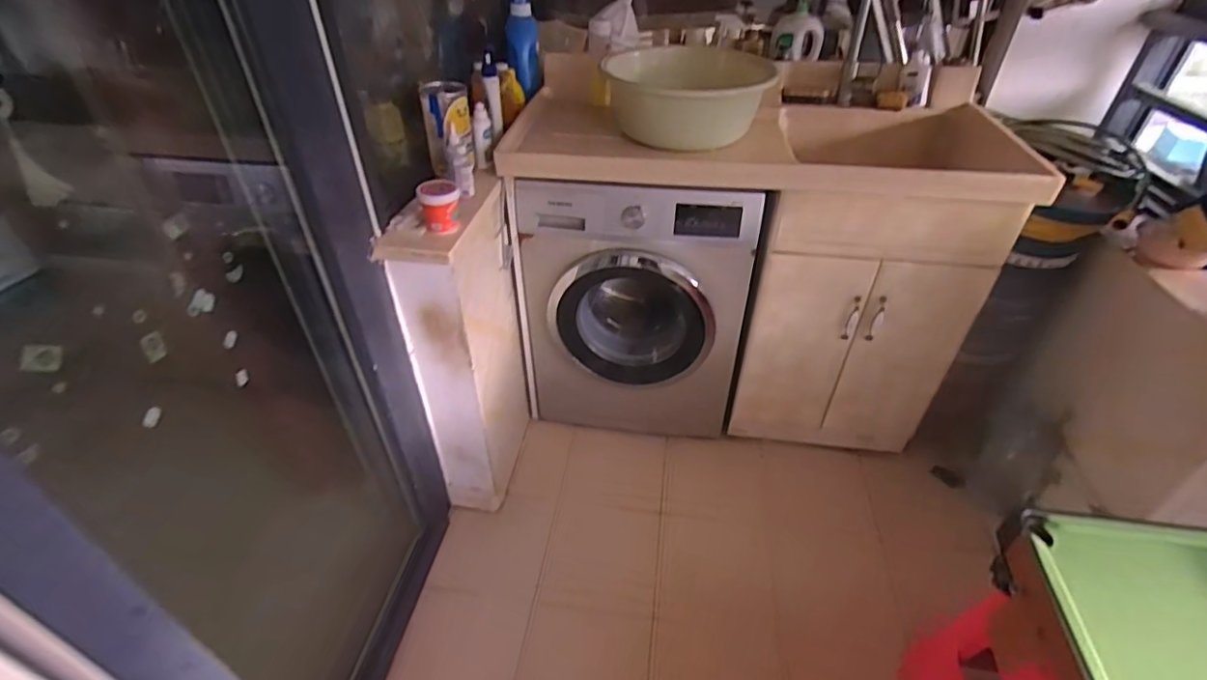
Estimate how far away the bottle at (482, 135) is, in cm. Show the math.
Endpoints: (479, 102), (485, 168)
Real size ≈ 15.0 cm
Size in the image = sqrt((485 - 479)^2 + (168 - 102)^2) = 66 px
Focal length ≈ 560 px
Depth = focal length * real size / size in the image = 560 * 15.0 / 66 = 127.3 cm
